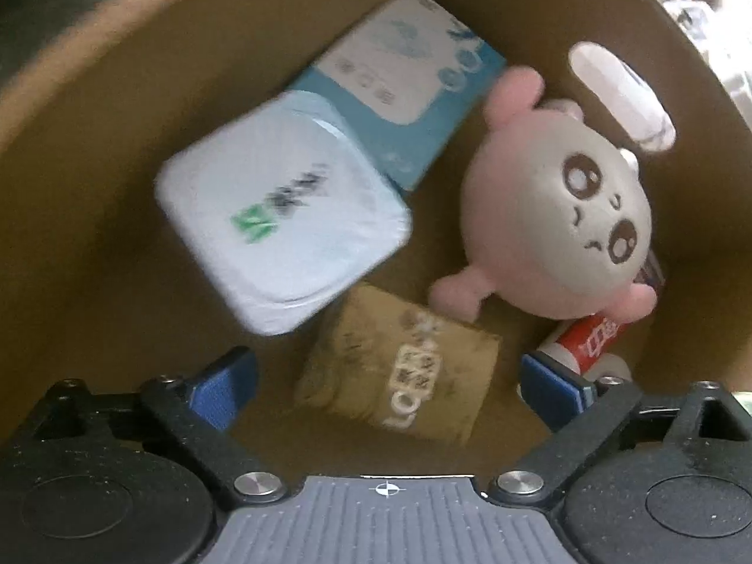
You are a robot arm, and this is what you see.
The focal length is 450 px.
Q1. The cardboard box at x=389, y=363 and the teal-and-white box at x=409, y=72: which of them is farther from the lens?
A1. the teal-and-white box

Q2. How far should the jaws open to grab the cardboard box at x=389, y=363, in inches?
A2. 1.9 in

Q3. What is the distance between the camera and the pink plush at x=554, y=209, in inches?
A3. 6.2 in

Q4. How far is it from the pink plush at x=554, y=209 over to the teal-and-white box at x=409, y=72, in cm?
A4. 9.4 cm

